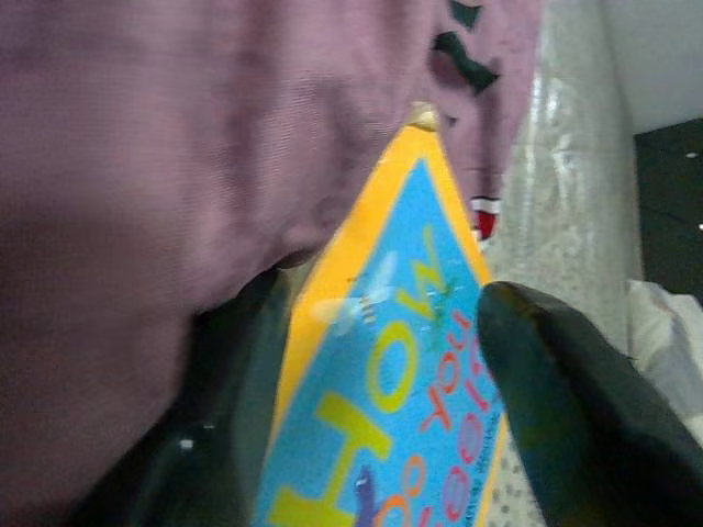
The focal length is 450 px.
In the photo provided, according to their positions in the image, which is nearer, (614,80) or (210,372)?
(210,372)

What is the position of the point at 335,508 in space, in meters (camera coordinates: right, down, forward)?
(-0.004, 0.060, 0.108)

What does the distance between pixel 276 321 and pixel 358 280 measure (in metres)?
0.04

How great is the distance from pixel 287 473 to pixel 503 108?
18.4 centimetres

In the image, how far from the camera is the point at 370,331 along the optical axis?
127 mm

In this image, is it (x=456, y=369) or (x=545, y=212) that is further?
(x=545, y=212)

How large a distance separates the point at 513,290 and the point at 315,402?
5.3cm

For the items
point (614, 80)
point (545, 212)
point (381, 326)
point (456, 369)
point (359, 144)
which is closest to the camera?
point (359, 144)

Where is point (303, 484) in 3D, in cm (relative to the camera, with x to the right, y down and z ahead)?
(-1.1, 5.1, 10.2)

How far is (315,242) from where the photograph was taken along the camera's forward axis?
0.10 m

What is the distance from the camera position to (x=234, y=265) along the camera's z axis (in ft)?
0.24

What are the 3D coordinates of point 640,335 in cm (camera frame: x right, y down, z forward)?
(44.8, 11.4, 68.5)

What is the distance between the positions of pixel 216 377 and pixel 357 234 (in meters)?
0.07

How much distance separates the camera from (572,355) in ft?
0.22

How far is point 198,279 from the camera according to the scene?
2.63 inches

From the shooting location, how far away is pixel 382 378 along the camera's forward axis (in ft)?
0.42

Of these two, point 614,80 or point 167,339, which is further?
point 614,80

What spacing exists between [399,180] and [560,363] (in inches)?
3.48

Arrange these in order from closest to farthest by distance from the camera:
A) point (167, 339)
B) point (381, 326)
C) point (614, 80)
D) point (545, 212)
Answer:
point (167, 339)
point (381, 326)
point (545, 212)
point (614, 80)

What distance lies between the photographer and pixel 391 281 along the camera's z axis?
13.6cm

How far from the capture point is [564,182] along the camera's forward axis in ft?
1.37

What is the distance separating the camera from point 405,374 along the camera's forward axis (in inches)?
5.42
